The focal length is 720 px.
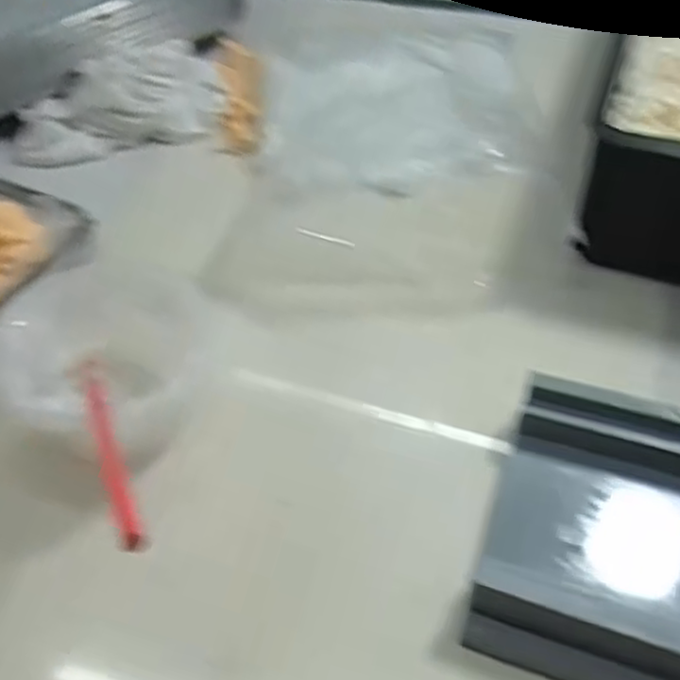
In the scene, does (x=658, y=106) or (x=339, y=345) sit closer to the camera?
(x=339, y=345)

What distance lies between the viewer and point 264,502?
0.376m

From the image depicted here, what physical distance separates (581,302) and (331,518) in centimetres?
22.2

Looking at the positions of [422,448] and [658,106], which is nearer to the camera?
[422,448]

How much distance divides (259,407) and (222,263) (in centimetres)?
11.2

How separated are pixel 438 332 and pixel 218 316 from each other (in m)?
0.141

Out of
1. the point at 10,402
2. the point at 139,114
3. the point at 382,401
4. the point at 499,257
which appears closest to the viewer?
the point at 10,402

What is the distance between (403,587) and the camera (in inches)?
13.54

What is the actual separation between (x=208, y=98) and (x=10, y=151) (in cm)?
17.0

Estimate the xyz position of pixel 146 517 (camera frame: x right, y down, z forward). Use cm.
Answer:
(-9.7, 8.9, 36.0)

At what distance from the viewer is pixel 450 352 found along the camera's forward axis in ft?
1.507

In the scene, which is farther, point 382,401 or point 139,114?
point 139,114

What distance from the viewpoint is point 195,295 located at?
17.45 inches

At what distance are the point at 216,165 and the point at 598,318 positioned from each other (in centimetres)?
30.5

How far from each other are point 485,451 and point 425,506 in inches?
1.82

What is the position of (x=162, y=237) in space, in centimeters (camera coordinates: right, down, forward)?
(-11.8, -6.8, 47.8)

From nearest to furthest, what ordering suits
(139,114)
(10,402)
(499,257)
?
1. (10,402)
2. (499,257)
3. (139,114)

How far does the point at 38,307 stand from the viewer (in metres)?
0.395

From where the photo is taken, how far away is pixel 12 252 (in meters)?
0.468

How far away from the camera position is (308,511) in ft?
1.228

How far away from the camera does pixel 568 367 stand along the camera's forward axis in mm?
444

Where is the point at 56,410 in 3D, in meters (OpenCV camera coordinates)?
(-0.154, 0.038, 0.390)

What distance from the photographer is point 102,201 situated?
20.55 inches
